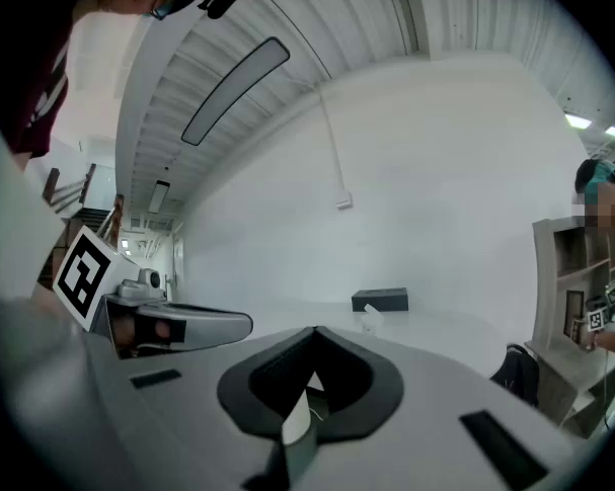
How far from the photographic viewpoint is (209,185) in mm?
1877

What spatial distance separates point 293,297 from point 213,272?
117.3 centimetres

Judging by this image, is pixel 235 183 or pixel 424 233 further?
pixel 235 183

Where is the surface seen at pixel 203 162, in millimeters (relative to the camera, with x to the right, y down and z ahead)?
(-1450, -1148, 1756)

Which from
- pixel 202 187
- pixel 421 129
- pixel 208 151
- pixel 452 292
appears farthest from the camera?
pixel 202 187

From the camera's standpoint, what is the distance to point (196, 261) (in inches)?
76.15

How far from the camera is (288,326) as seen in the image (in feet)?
1.816

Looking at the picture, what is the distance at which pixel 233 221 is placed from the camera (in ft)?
4.652

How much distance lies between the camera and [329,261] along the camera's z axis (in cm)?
85.5

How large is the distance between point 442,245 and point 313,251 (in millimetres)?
679

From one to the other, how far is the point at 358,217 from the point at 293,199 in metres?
0.471

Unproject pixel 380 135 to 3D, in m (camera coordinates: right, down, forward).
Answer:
(0.419, -0.650, 0.729)

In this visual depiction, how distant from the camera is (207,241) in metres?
1.741

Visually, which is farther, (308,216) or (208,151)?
(208,151)

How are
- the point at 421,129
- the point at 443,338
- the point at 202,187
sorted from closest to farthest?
1. the point at 443,338
2. the point at 421,129
3. the point at 202,187

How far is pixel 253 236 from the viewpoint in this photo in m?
1.229

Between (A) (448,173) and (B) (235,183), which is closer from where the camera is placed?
(A) (448,173)

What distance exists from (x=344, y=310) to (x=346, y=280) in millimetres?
175

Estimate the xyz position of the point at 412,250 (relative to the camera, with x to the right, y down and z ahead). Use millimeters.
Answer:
(492, 23, 627)

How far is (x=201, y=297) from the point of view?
1.804 metres

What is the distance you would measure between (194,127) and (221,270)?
1378 millimetres

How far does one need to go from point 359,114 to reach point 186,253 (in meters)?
2.904

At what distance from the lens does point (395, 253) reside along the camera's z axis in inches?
26.38
